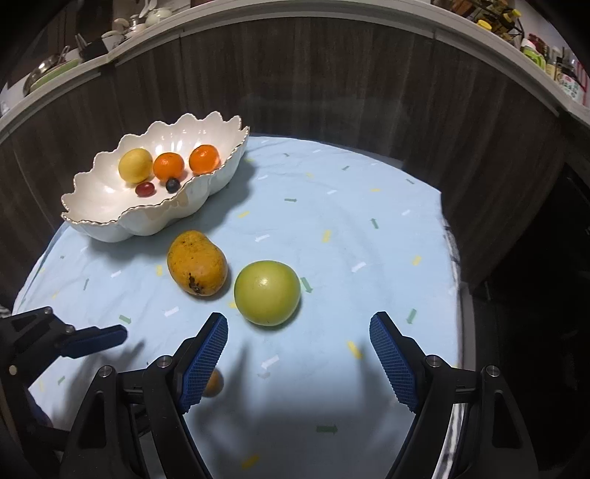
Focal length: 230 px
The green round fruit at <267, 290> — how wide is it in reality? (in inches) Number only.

1.8

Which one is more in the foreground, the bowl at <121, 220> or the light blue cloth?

bowl

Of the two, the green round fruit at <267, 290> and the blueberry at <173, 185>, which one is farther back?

blueberry

